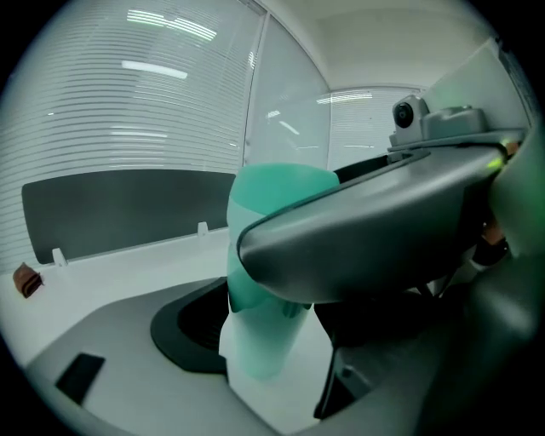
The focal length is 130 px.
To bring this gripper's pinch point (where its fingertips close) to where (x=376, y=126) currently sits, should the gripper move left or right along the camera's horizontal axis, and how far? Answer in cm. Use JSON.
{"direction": "right", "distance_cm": 118.6}

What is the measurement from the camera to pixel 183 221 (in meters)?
0.42

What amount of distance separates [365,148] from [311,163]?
0.75m

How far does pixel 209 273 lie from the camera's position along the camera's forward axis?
0.28 meters

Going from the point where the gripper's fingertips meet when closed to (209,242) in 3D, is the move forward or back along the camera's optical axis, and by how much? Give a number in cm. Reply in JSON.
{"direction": "forward", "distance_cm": 32.8}

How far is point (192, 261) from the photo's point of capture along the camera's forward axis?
319 mm

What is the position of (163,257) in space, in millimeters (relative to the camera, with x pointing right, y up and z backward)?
(-316, -122, -301)

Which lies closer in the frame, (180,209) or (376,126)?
(180,209)

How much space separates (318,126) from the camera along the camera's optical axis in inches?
44.81

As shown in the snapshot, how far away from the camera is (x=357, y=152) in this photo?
49.28 inches

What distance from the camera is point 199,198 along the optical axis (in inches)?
17.66

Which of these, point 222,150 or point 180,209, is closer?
point 180,209

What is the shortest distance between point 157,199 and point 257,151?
1.704 feet

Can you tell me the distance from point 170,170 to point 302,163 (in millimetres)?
959

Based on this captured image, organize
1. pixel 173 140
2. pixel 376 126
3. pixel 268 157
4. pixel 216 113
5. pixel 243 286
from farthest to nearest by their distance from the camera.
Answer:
pixel 376 126, pixel 268 157, pixel 216 113, pixel 173 140, pixel 243 286

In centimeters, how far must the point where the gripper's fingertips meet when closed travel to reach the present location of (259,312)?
4.7

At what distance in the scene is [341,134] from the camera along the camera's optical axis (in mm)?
1321

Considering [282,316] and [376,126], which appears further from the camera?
[376,126]

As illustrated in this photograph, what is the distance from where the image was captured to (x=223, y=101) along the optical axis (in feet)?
1.42

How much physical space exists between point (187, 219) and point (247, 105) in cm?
60.7

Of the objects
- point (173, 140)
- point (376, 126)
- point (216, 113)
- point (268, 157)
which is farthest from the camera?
point (376, 126)

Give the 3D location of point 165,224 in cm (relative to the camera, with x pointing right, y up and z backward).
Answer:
(-36.5, -2.9, -36.7)

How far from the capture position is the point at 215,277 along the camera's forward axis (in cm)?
27.7

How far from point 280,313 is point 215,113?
0.65 meters

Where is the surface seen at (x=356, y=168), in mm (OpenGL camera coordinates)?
(65, 37, -86)

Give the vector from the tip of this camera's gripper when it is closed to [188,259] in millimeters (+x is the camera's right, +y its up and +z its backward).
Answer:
(-247, -71, -211)

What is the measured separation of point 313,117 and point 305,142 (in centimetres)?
34.8
